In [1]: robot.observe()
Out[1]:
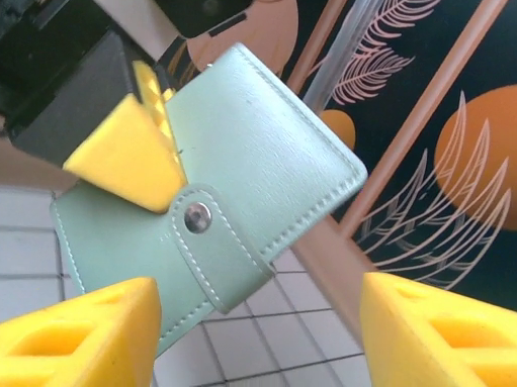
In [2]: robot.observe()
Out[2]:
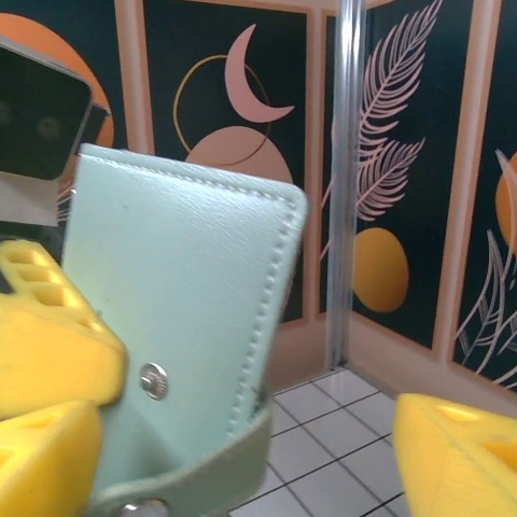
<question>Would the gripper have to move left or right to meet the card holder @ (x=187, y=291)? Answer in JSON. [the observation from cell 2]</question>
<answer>{"answer": "left"}</answer>
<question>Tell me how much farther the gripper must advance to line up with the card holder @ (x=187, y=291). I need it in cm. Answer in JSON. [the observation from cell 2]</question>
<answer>{"answer_cm": 1.7}</answer>
